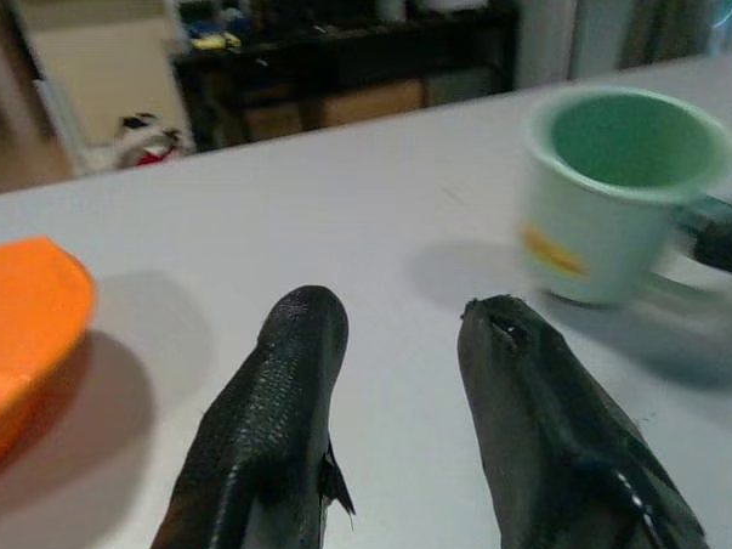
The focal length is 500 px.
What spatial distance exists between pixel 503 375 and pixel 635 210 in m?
0.192

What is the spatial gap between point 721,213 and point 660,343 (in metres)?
0.073

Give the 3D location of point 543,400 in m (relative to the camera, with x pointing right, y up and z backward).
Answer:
(0.024, -0.017, -0.066)

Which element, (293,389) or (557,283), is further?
(557,283)

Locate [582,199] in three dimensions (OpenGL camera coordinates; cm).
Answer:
(10.5, 3.6, -23.8)

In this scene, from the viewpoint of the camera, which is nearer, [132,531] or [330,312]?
[330,312]

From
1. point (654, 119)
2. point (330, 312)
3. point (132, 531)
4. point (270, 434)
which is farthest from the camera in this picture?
point (654, 119)

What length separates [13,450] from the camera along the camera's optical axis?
23.5 cm

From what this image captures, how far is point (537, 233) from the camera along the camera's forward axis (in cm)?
27.3

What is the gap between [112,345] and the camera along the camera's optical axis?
29.6 centimetres

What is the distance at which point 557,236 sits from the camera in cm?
26.1

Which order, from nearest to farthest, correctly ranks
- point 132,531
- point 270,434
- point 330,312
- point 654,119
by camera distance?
point 270,434 → point 330,312 → point 132,531 → point 654,119

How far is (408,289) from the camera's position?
12.71 inches

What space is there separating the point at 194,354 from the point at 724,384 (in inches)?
10.87

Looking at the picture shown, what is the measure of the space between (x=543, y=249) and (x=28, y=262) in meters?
0.315

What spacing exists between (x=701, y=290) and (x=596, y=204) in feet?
0.379

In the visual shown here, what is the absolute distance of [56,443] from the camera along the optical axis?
236 millimetres

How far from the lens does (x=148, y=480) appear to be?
0.216 m

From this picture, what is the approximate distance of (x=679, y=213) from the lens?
0.233 meters

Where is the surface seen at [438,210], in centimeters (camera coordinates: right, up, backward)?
(6.1, 5.4, -41.7)

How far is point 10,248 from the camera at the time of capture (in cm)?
31.3

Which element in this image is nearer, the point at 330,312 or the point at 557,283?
the point at 330,312

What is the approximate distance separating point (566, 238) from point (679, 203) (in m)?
0.053
